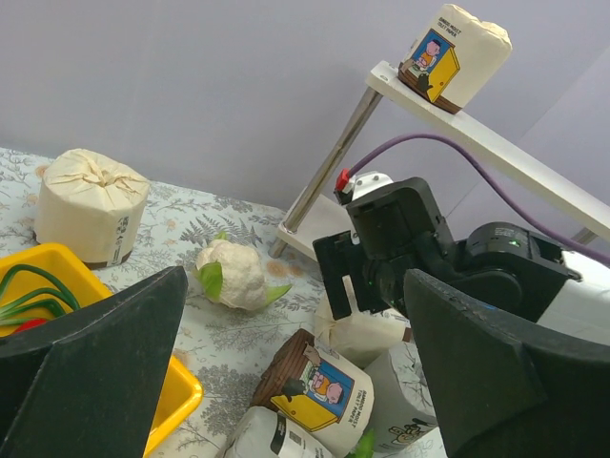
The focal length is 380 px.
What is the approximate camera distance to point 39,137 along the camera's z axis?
58.8 cm

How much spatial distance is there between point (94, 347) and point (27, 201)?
0.548 meters

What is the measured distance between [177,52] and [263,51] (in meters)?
0.135

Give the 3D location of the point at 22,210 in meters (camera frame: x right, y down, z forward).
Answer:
(-0.374, -0.030, 0.502)

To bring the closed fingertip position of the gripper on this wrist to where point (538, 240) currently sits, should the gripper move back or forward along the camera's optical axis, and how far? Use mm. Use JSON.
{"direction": "forward", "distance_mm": 146}

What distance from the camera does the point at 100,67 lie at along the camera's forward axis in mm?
551

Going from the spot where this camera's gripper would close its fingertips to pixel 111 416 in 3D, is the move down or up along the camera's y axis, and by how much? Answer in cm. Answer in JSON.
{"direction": "down", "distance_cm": 2.8}

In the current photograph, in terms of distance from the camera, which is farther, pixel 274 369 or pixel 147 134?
pixel 147 134

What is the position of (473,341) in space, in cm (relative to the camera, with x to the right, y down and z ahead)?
(4.4, 2.7, 9.3)

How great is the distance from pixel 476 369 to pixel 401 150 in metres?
0.799

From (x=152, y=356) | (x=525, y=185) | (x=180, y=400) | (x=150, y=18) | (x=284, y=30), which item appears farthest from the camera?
(x=284, y=30)

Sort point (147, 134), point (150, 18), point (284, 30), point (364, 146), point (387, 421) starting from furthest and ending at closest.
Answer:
point (364, 146), point (147, 134), point (284, 30), point (150, 18), point (387, 421)

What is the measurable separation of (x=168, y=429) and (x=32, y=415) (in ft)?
1.030

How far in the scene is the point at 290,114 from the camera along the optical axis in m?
0.693

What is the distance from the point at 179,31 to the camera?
55.1cm

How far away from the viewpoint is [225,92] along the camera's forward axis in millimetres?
631

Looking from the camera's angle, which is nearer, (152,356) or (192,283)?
(152,356)

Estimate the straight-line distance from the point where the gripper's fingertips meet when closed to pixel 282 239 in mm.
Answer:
492

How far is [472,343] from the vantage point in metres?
0.094

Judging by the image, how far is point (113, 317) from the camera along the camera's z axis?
9.4 centimetres

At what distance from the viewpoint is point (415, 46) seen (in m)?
0.539

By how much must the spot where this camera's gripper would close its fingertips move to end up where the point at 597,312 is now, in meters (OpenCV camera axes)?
(0.212, 0.038, 0.110)

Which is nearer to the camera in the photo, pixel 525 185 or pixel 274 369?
pixel 274 369

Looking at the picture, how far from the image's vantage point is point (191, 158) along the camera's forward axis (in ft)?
2.264

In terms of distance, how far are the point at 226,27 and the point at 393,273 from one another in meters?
0.468

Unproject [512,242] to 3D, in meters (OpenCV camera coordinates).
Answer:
(0.164, 0.008, 0.284)

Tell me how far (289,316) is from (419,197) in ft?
1.154
